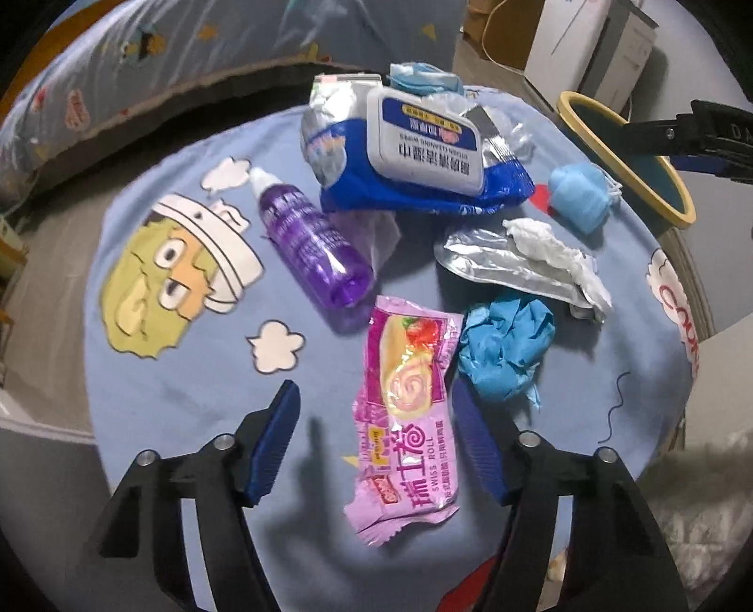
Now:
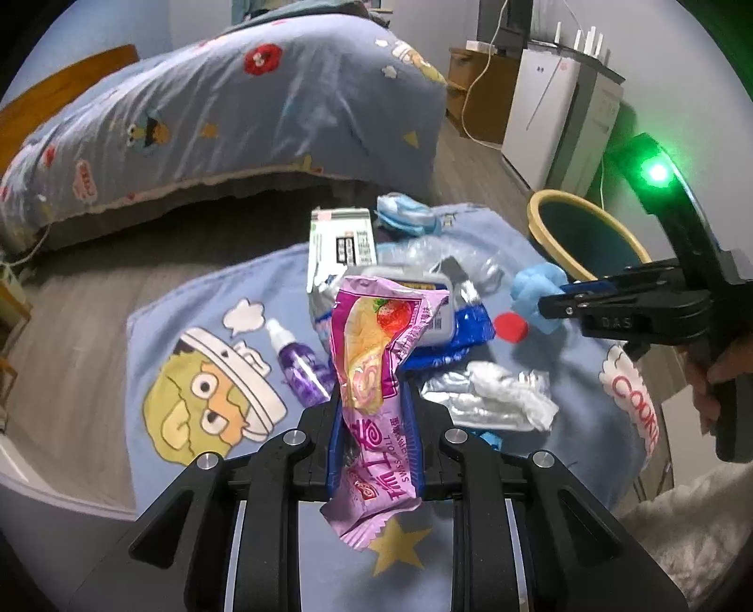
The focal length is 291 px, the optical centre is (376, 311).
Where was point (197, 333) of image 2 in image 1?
[171, 199]
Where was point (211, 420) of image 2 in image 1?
[170, 292]
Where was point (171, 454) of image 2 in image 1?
[123, 342]
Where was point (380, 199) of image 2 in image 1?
[393, 66]
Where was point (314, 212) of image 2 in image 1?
[317, 77]
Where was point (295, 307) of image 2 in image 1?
[288, 160]
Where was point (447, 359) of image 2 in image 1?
[478, 209]
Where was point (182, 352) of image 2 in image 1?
[151, 222]
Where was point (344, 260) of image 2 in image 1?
hidden
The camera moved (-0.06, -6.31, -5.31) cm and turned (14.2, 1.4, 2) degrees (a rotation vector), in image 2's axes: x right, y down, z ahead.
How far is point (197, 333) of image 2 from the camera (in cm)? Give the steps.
Same point in image 1: (171, 199)
Lens distortion: too large to triangulate
Estimated depth ≈ 25.6 cm
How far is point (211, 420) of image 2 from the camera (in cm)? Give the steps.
Same point in image 1: (170, 292)
Lens distortion: too large to triangulate
Estimated depth ≈ 20.6 cm
